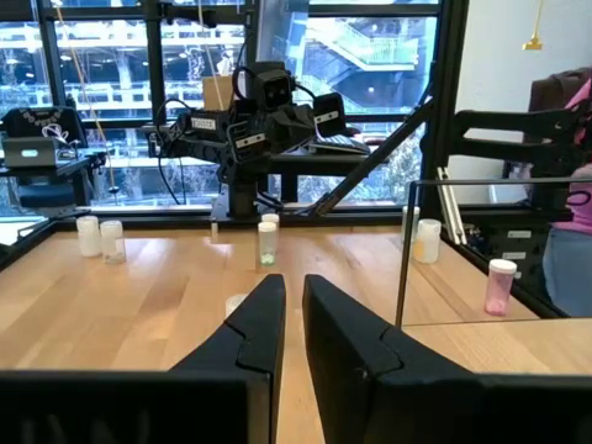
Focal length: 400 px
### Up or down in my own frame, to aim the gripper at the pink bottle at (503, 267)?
To aim directly at the pink bottle at (503, 267), the end effector must shift, in its own frame, down.

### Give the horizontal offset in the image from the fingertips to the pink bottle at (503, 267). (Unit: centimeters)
Compared with the fingertips, the pink bottle at (503, 267) sits off to the side by 26.7cm to the right.

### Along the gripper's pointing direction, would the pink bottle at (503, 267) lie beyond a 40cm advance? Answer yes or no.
No.

